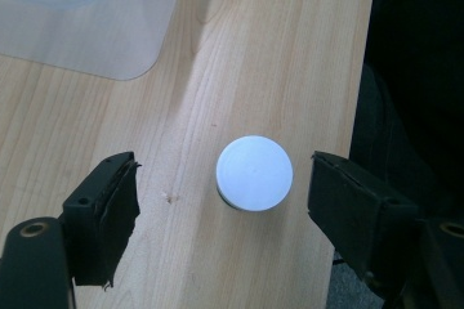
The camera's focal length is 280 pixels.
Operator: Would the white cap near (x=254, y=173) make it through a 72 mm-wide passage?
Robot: yep
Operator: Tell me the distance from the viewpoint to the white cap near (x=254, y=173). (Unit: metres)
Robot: about 0.147 m
